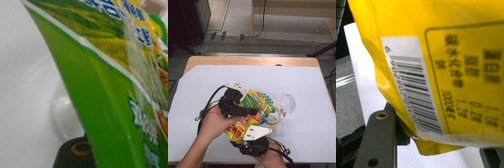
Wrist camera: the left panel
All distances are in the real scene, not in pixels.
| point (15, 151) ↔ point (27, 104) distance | 1.5in |
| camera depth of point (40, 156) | 9.8in |
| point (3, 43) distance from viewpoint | 11.2in |
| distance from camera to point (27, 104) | 10.4in |
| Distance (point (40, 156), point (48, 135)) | 0.7in |
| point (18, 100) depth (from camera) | 10.4in |
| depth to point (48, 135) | 10.2in |
